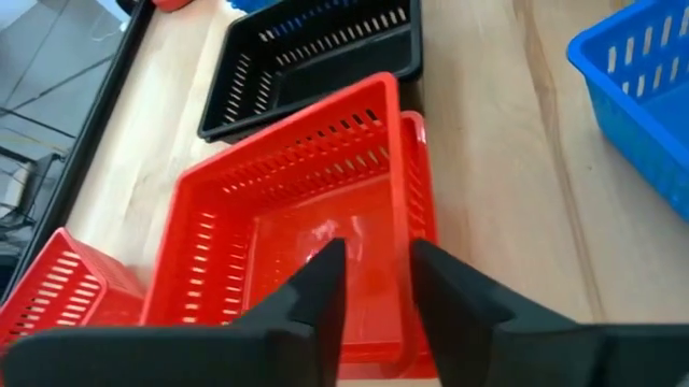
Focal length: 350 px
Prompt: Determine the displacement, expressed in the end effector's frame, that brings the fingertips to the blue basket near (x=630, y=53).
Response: Right 4.6 in, up 2.5 in and forward 2.8 in

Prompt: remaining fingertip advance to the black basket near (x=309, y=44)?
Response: 8.4 in

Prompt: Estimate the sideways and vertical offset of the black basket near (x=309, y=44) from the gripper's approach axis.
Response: Left 1.6 in and up 3.0 in

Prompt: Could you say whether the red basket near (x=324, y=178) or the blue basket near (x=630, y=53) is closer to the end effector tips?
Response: The red basket

